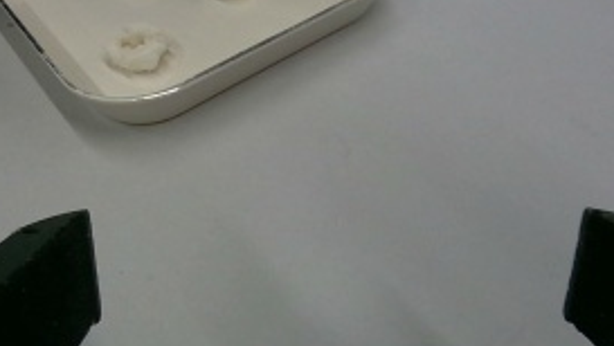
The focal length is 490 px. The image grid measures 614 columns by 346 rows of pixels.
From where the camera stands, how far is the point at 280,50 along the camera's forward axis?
191mm

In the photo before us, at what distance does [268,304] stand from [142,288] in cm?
3.7

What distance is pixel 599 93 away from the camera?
19.5cm

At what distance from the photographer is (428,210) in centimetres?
15.8

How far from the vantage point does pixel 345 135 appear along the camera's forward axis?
177 mm

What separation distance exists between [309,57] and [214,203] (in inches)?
3.17

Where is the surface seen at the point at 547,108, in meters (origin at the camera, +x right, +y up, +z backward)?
(0.090, 0.024, -0.188)

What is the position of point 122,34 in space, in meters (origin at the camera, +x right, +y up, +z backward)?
(-0.074, 0.055, -0.194)

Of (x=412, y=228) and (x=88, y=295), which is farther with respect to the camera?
(x=412, y=228)

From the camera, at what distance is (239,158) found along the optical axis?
169 mm

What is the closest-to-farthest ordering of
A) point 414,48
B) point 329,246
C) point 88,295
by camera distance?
point 88,295 < point 329,246 < point 414,48

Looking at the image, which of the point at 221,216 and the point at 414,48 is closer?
the point at 221,216

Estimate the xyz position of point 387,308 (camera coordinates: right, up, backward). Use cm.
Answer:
(2.2, -3.8, -13.6)

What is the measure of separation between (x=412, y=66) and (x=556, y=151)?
6.3cm

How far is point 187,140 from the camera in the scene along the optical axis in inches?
6.86

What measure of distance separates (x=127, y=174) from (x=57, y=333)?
96 mm

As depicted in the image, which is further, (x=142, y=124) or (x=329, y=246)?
(x=142, y=124)

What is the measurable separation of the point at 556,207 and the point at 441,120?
4.9 cm

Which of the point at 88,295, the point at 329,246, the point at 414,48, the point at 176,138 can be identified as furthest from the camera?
the point at 414,48

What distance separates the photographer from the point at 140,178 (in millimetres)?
162

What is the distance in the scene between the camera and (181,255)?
0.475 ft

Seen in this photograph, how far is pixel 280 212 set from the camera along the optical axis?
6.13 inches

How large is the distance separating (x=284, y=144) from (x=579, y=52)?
0.133 m
